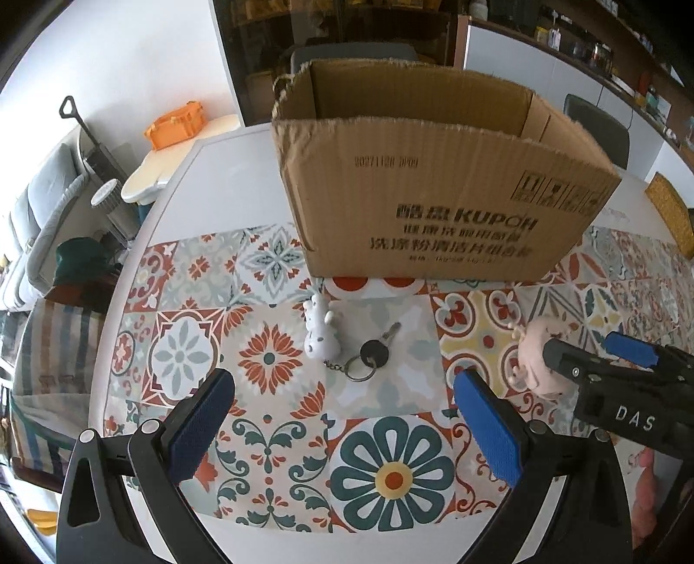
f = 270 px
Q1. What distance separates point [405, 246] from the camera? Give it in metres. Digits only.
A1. 0.187

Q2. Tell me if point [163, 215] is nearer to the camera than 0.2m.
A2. no

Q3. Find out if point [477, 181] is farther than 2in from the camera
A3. yes

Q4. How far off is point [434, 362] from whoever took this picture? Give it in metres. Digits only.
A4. 0.195

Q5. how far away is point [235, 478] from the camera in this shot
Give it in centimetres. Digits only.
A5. 15.6

